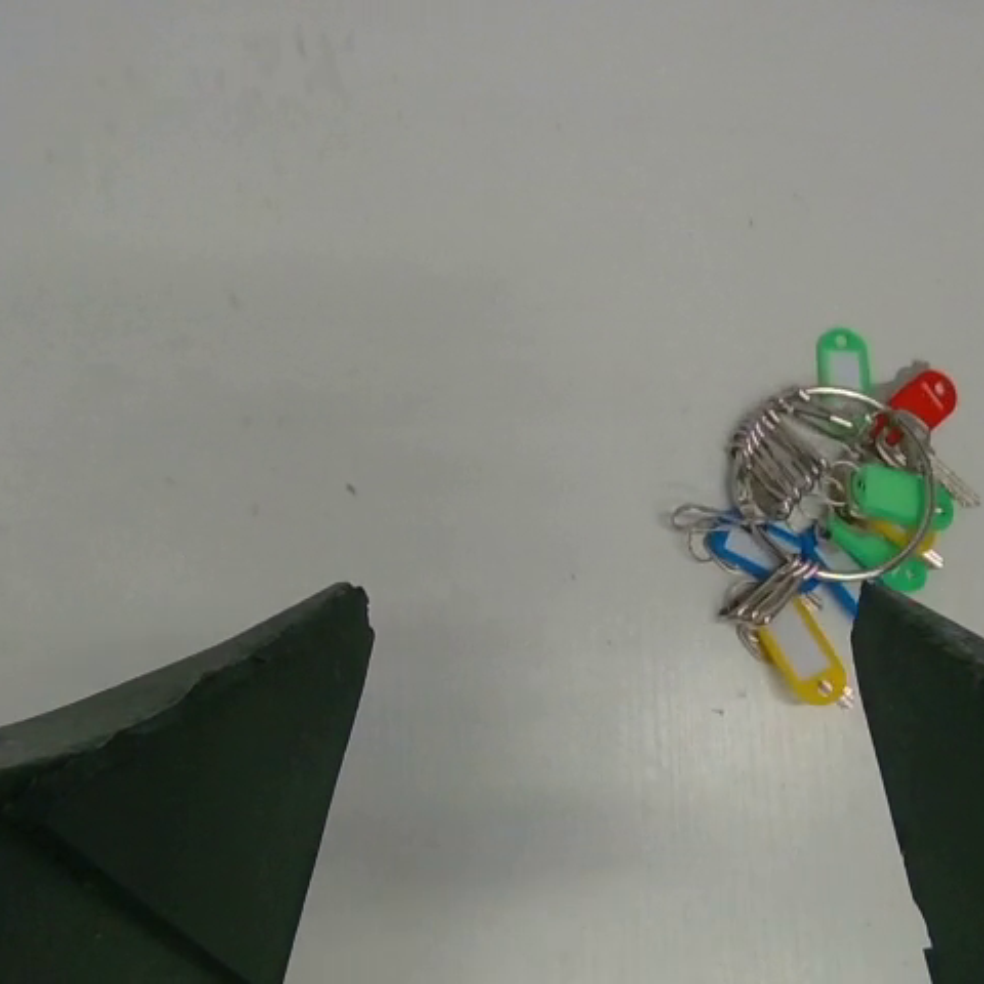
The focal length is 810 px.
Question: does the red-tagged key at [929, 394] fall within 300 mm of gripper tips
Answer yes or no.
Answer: Yes

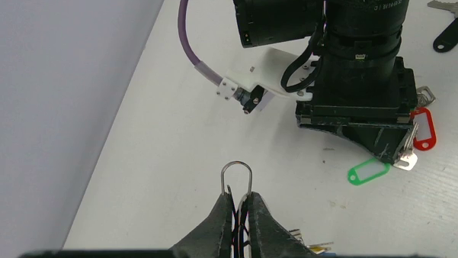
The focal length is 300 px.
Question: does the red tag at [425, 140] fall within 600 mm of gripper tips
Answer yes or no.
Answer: Yes

